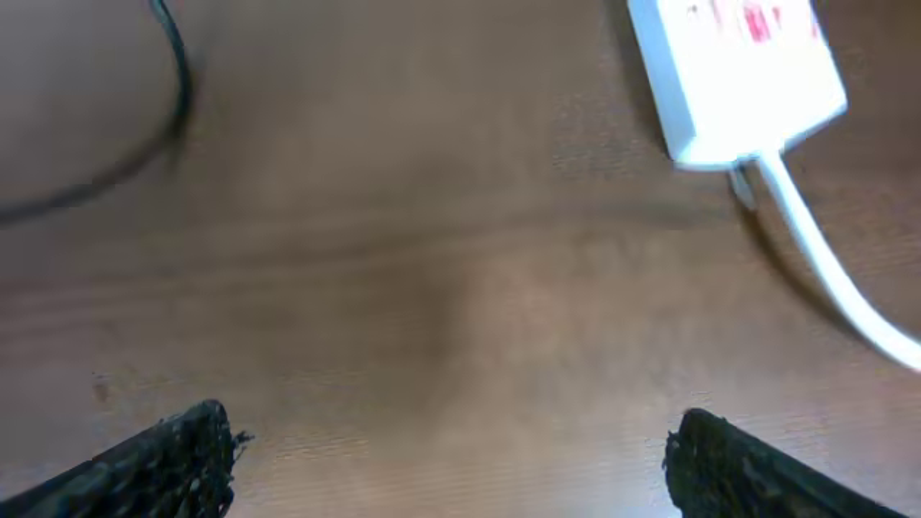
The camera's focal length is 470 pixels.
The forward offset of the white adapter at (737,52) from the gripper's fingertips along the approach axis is 12.8 centimetres.
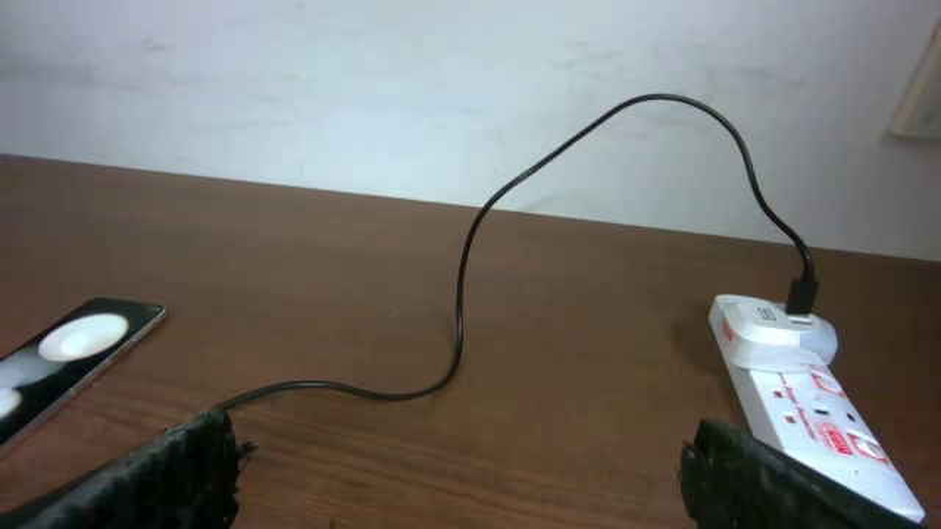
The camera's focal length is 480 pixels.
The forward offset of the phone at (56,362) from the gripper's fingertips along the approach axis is 20.7 centimetres.
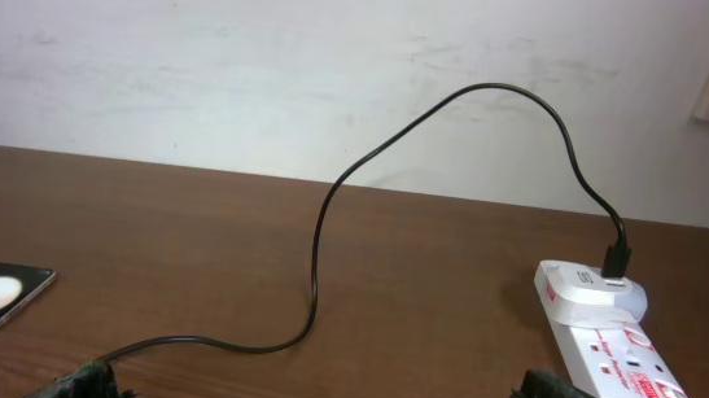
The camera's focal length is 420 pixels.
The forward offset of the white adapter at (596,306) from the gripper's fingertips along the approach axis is 20.1 centimetres.
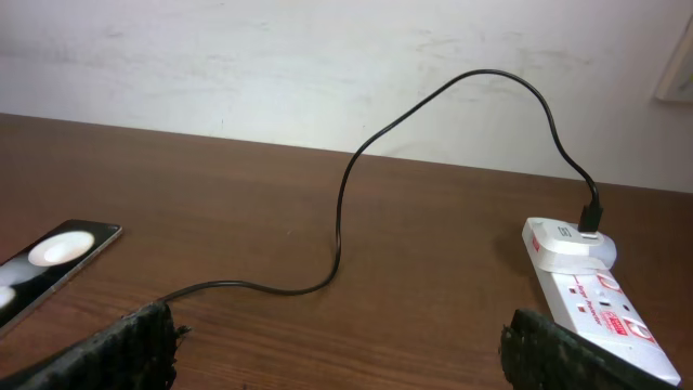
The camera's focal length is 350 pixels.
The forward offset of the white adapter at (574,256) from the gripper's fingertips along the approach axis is 20.1 centimetres.
